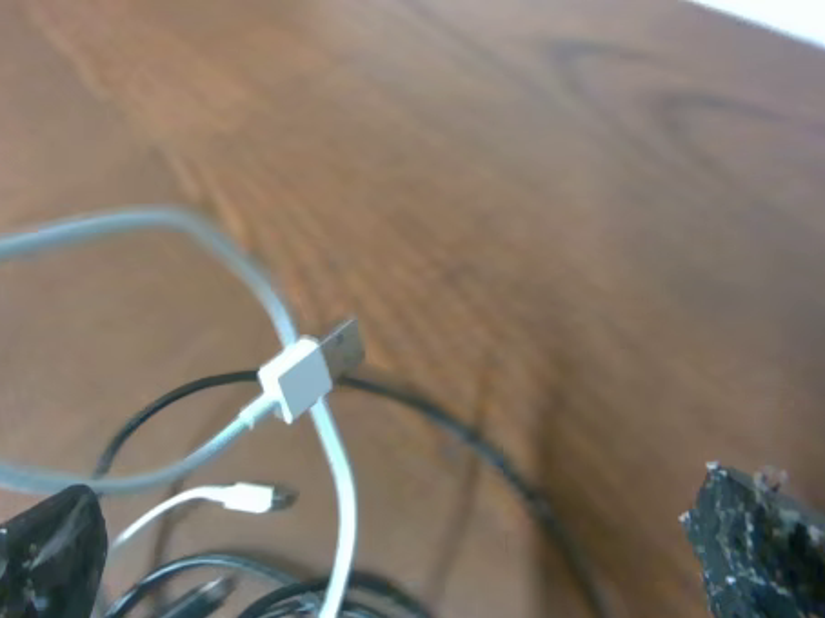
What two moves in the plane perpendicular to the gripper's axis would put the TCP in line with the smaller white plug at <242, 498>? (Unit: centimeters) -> 6.2 centimeters to the left, 10.7 centimeters down.
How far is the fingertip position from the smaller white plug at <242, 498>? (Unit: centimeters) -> 18.1 centimeters.
